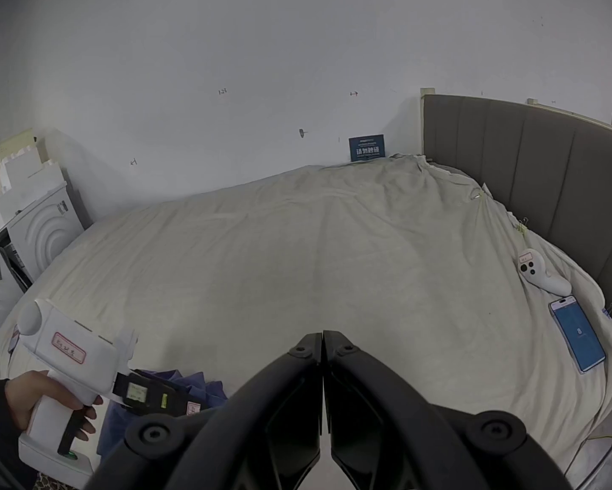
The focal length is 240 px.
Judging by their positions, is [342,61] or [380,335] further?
[342,61]

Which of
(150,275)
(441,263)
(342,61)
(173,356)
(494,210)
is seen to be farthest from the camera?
(342,61)

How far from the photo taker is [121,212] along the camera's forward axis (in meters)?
1.271

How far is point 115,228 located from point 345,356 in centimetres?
134.0

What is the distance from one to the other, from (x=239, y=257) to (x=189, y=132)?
0.858 meters

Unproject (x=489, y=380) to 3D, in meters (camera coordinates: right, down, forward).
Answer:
(0.247, 0.195, 0.234)

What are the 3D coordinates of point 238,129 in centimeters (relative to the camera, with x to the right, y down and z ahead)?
(-33.3, -54.8, 105.0)

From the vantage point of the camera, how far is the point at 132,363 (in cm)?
36.1

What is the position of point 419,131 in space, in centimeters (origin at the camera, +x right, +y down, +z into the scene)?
(57.1, -57.6, 104.2)

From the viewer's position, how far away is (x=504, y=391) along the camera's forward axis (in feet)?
0.693

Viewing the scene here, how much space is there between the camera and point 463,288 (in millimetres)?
368

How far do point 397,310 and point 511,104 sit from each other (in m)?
0.587

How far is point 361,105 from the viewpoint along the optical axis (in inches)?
38.91

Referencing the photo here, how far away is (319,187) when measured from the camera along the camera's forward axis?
0.850 m

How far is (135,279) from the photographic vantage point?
1.913 feet

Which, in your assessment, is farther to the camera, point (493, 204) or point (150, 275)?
point (150, 275)

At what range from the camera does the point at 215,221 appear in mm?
792

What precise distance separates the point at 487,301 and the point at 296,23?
1225mm

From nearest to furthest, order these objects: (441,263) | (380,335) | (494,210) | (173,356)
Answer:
1. (380,335)
2. (173,356)
3. (441,263)
4. (494,210)

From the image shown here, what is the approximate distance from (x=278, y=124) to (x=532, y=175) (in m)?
1.026

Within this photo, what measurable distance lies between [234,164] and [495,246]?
1.140 m

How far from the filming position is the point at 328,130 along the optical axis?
1059 mm

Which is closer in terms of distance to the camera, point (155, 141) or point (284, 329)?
point (284, 329)
